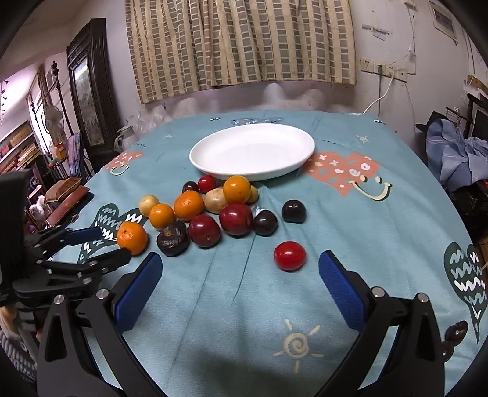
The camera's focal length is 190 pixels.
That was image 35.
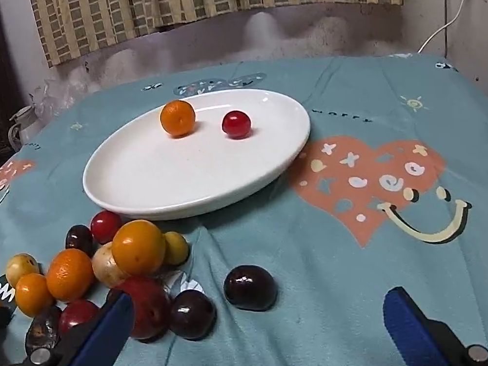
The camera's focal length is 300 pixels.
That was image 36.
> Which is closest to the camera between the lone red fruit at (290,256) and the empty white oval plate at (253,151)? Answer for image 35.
The lone red fruit
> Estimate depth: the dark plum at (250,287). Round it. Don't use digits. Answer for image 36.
Eighteen centimetres
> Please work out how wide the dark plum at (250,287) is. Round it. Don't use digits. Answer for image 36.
Three centimetres
